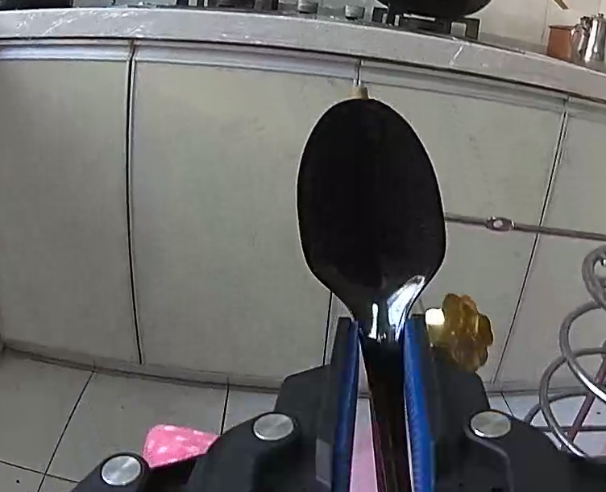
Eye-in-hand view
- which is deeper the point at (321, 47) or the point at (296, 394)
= point at (321, 47)
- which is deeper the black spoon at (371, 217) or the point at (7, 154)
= point at (7, 154)
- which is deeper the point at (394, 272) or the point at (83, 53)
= point at (83, 53)
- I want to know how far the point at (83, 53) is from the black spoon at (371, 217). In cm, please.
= 84.6
